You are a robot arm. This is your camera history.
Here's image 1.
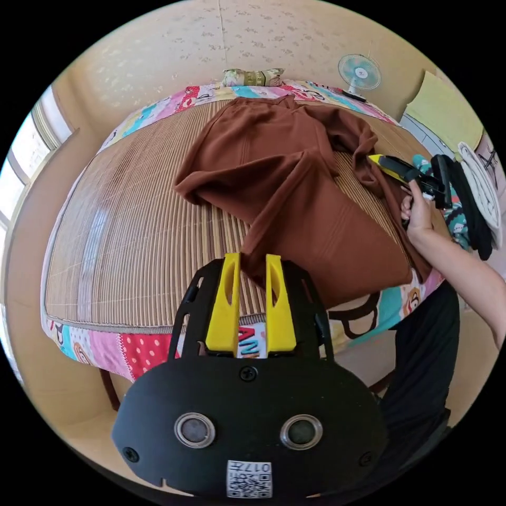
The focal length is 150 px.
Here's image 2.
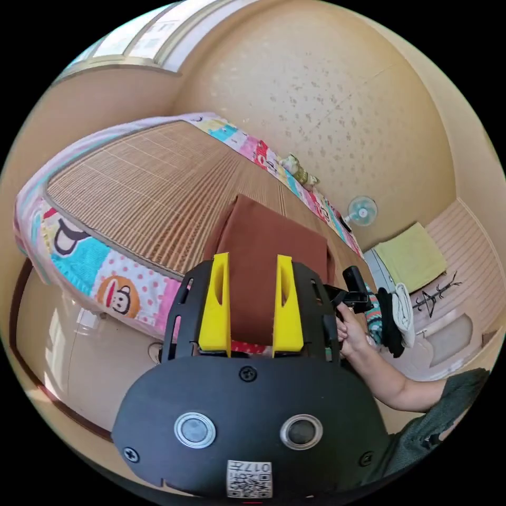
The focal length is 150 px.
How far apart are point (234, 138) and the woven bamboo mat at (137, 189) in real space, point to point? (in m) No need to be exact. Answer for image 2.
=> 0.92 m
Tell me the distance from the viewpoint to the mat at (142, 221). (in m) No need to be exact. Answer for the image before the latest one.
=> 0.21 m
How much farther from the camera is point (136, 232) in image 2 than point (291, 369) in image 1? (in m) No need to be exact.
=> 0.17 m
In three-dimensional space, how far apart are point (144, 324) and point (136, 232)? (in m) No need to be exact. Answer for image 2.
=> 0.16 m
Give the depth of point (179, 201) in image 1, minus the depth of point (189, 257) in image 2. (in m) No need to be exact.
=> -0.05 m
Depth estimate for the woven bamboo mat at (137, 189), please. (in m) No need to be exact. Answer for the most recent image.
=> 0.25 m
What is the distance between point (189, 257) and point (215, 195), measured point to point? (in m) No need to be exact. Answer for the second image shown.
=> 0.22 m
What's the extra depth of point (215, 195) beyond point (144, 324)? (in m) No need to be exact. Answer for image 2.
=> 0.23 m
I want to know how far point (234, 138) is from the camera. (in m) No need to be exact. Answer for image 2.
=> 0.85 m
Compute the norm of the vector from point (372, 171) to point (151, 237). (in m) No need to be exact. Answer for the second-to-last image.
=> 0.41 m
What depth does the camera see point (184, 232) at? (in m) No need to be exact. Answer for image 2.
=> 0.28 m
